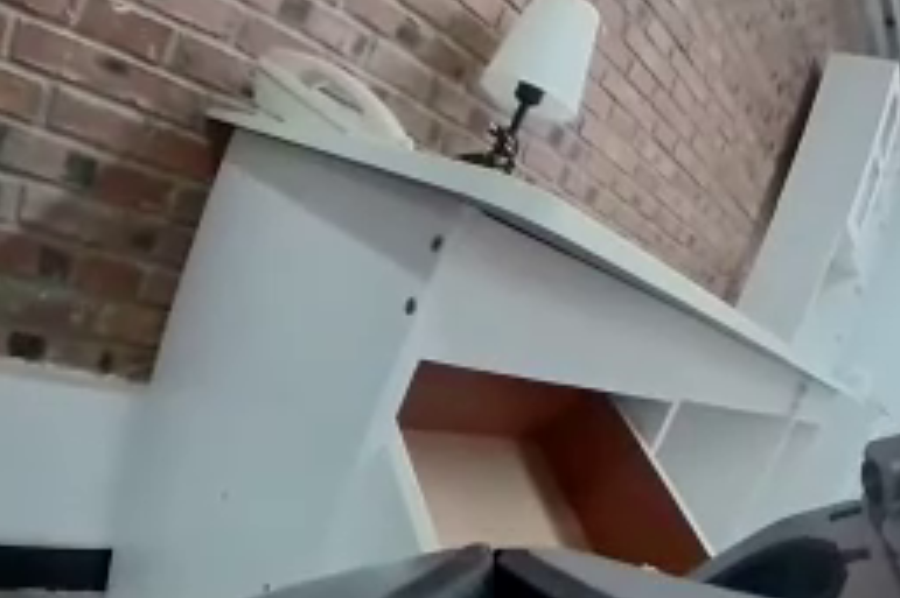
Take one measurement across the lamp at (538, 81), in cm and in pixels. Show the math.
Real span: about 13.9 cm
Endpoints: (489, 70), (581, 92)
Span in the image = sqrt((581 - 489)^2 + (92 - 70)^2) = 95 px
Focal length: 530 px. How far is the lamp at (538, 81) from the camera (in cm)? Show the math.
Distance from the camera = focal length * real span / span in the image = 530 * 13.9 / 95 = 77.5 cm
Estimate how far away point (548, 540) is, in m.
0.432
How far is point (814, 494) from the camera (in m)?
1.375
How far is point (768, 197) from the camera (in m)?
1.770
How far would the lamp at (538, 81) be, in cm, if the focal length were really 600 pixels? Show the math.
Distance from the camera = focal length * real span / span in the image = 600 * 13.9 / 95 = 87.8 cm
